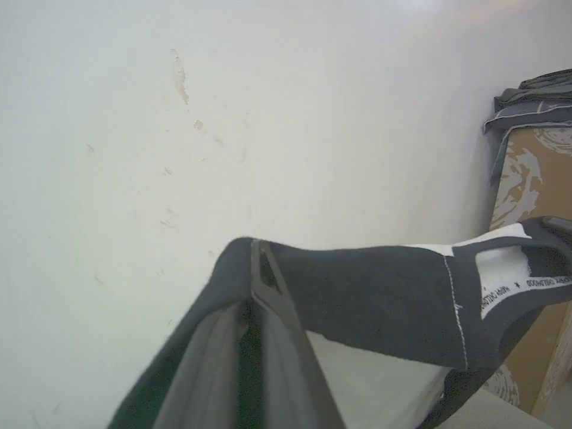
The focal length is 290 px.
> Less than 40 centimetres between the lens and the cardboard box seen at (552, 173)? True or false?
false
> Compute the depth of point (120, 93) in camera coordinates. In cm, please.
About 44.8 centimetres.
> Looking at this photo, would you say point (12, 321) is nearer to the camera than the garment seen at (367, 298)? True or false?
false
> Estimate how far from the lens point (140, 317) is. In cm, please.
Around 52.2 centimetres.
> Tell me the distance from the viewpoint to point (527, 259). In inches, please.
It's roughly 9.3 inches from the lens.
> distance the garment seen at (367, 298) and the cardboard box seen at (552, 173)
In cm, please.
Close to 106.5 centimetres.
